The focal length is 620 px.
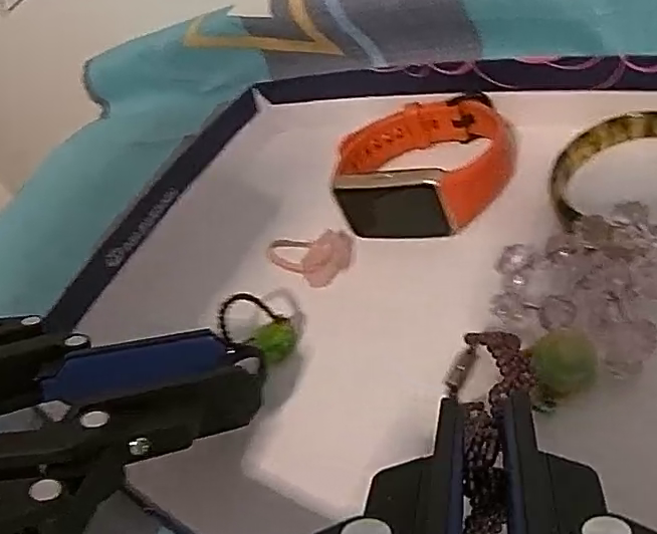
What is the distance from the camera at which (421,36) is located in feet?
1.024

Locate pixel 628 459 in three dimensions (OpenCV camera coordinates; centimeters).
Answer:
(6.6, 4.5, 12.3)

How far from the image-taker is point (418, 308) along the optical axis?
0.613ft

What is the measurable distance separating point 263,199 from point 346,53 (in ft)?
0.445

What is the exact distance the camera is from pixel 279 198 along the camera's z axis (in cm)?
26.9

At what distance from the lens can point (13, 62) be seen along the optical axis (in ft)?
2.468

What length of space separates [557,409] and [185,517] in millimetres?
116

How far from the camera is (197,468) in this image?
0.188 m

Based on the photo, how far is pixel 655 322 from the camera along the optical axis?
0.140 meters

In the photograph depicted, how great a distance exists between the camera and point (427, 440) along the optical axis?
0.508 ft

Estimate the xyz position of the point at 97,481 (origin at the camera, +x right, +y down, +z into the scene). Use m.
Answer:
(-0.055, 0.048, 0.130)

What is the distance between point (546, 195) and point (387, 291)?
2.41 inches

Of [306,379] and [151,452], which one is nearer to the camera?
[151,452]

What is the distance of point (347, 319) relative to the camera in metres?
0.199

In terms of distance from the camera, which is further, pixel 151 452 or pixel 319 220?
pixel 319 220

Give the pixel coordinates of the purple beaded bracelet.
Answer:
(484, 454)

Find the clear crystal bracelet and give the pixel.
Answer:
[590,288]

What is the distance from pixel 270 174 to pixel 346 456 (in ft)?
0.519

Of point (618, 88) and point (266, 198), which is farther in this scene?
point (266, 198)
